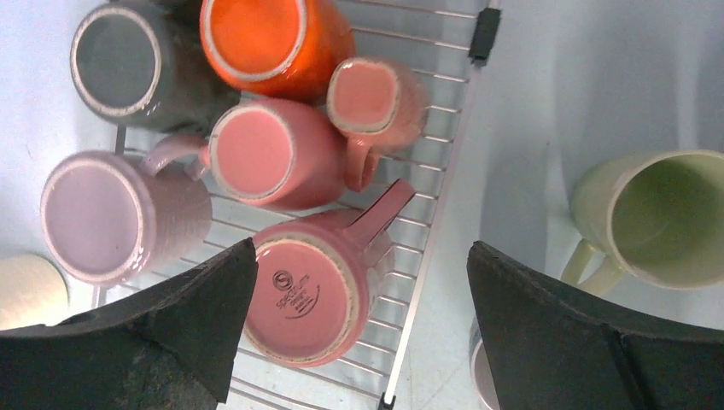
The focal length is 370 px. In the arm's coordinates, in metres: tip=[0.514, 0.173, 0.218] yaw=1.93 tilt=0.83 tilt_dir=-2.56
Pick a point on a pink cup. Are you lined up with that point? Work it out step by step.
Pink cup: pixel (378, 100)
Going straight down, the gripper lands at: (395, 218)
Offset right in the image ≈ -0.008 m
Offset up in the image ≈ 0.072 m
Image right, in the arm's axes = (cos(yaw), sin(yaw)) = (cos(1.93), sin(1.93)) = (-0.352, 0.936)
Image up, in the arm's axes = (-sin(yaw), cos(yaw)) = (-0.936, -0.352)
Move = offset right * image right + offset up * image up = -0.008 * (-0.352, 0.936) + 0.072 * (-0.936, -0.352) = (-0.065, -0.033) m
New position = tip + move = (0.514, 0.173) + (-0.065, -0.033) = (0.449, 0.140) m
Distance to move = sqrt((-0.065)^2 + (-0.033)^2) = 0.073 m
Lined up (within 0.02 m)? 0.073 >= 0.02, so no
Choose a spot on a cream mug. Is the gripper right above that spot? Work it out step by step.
Cream mug: pixel (647, 202)
Going straight down, the gripper lands at: (395, 218)
Offset right in the image ≈ 0.195 m
Offset up in the image ≈ 0.007 m
Image right, in the arm's axes = (cos(yaw), sin(yaw)) = (cos(1.93), sin(1.93)) = (-0.352, 0.936)
Image up, in the arm's axes = (-sin(yaw), cos(yaw)) = (-0.936, -0.352)
Move = offset right * image right + offset up * image up = 0.195 * (-0.352, 0.936) + 0.007 * (-0.936, -0.352) = (-0.075, 0.180) m
New position = tip + move = (0.514, 0.173) + (-0.075, 0.180) = (0.439, 0.353) m
Distance to move = sqrt((-0.075)^2 + 0.180^2) = 0.195 m
Lined up (within 0.02 m)? 0.195 >= 0.02, so no
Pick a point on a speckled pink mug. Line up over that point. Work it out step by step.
Speckled pink mug: pixel (124, 202)
Going straight down, the gripper lands at: (395, 218)
Offset right in the image ≈ -0.194 m
Offset up in the image ≈ 0.008 m
Image right, in the arm's axes = (cos(yaw), sin(yaw)) = (cos(1.93), sin(1.93)) = (-0.352, 0.936)
Image up, in the arm's axes = (-sin(yaw), cos(yaw)) = (-0.936, -0.352)
Move = offset right * image right + offset up * image up = -0.194 * (-0.352, 0.936) + 0.008 * (-0.936, -0.352) = (0.061, -0.184) m
New position = tip + move = (0.514, 0.173) + (0.061, -0.184) = (0.575, -0.011) m
Distance to move = sqrt(0.061^2 + (-0.184)^2) = 0.194 m
Already lined up (within 0.02 m)? 0.194 >= 0.02, so no
